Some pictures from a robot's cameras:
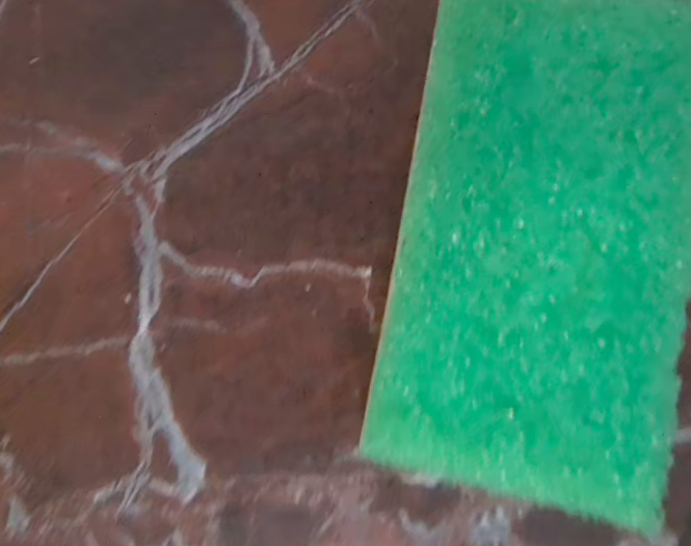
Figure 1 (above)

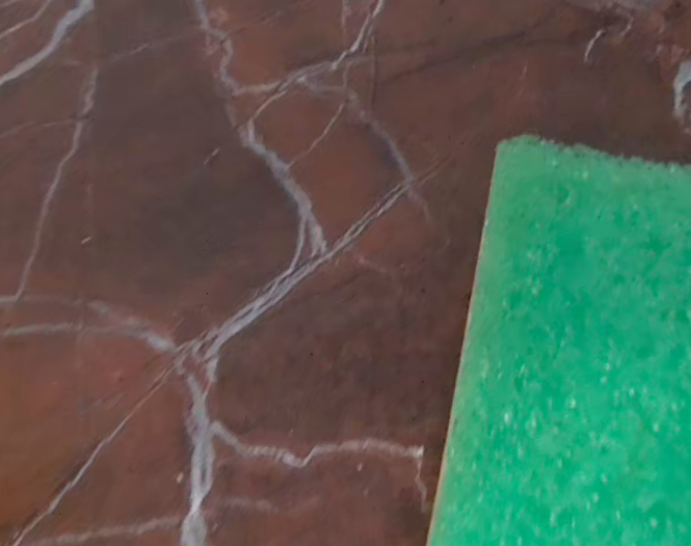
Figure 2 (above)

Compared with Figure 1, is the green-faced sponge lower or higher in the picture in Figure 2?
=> lower
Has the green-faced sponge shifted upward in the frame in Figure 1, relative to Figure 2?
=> yes
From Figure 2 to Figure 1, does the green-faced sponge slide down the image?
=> no
